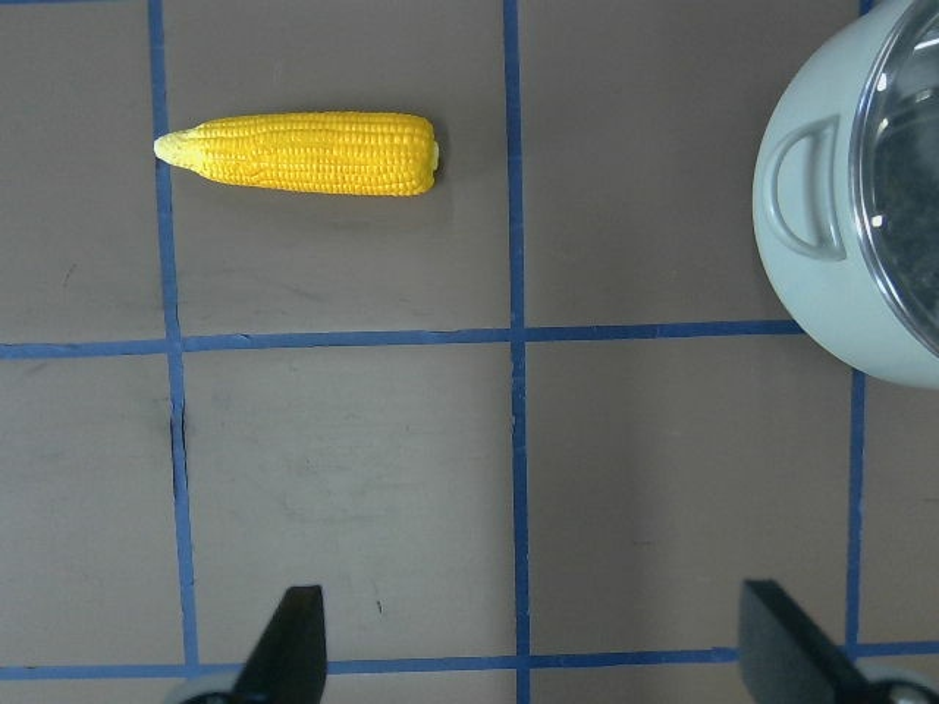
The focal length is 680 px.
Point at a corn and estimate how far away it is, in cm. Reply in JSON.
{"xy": [311, 153], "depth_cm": 42.1}
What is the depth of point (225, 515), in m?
0.48
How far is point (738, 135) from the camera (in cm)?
46.5
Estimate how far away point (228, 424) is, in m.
0.48
